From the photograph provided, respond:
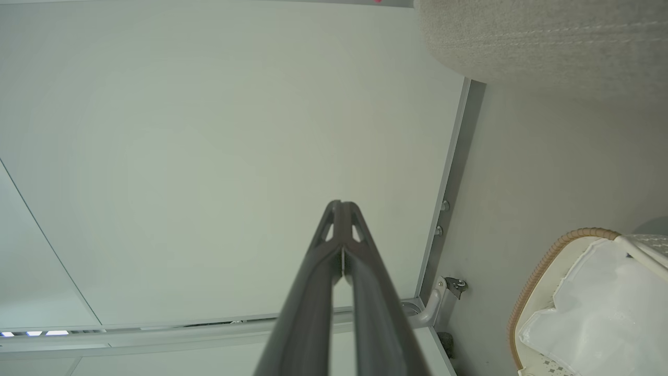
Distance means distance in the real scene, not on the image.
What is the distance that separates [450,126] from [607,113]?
0.322 m

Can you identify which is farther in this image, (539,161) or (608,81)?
(539,161)

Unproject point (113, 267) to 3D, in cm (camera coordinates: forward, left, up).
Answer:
(79.2, 72.1, -19.9)

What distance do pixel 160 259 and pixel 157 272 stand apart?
5.9 centimetres

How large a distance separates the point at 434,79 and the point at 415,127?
0.122m

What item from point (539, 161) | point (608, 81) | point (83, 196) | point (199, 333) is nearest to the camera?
point (608, 81)

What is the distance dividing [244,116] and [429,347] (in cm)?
91.0

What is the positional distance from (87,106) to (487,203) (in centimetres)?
106.6

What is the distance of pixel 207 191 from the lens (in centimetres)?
71.3

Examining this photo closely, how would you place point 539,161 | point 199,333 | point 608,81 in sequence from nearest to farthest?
1. point 608,81
2. point 539,161
3. point 199,333

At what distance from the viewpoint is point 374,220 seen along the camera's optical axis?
31.75 inches

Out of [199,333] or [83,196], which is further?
[199,333]

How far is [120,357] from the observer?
77.5 cm

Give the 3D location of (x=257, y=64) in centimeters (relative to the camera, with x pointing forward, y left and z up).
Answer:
(59.1, 18.6, 33.6)

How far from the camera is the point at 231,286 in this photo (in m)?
0.874

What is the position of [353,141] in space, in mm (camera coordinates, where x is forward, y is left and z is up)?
(690, -49, 179)

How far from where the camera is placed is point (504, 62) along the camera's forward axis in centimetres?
21.8

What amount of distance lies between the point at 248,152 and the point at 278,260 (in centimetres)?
36.6

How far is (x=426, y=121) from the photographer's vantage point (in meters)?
0.676

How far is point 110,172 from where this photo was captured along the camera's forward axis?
0.655 meters

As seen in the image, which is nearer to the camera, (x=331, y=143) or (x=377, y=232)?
(x=331, y=143)

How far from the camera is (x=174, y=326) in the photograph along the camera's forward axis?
0.945 metres

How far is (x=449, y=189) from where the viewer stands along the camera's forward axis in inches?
32.45
